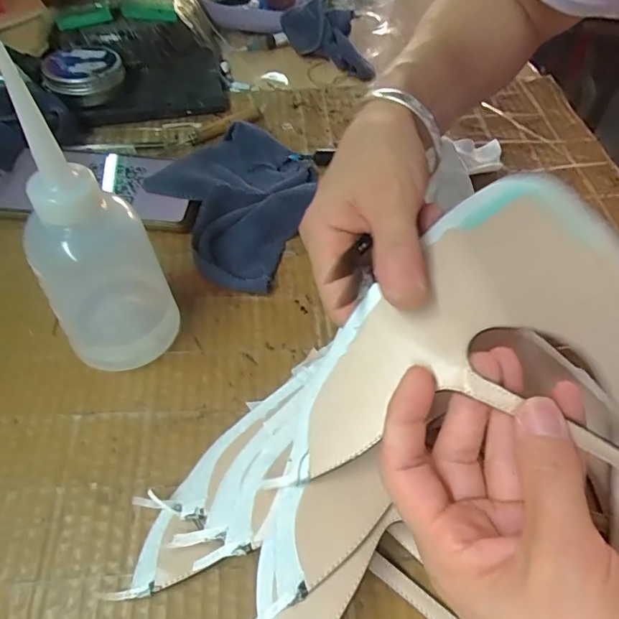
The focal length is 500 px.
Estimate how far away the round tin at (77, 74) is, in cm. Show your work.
Edges: (41, 74), (124, 66)
Physical span ~ 7.4 cm
Apparent span = sqrt((124 - 41)**2 + (74 - 66)**2) = 83 px
Depth = focal length * physical span / apparent span = 500 * 7.4 / 83 = 44.6 cm
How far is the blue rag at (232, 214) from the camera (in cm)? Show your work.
Edges: (179, 157), (269, 291)
Physical span ~ 12.2 cm
Apparent span = sqrt((269 - 179)**2 + (291 - 157)**2) = 161 px
Depth = focal length * physical span / apparent span = 500 * 12.2 / 161 = 37.9 cm
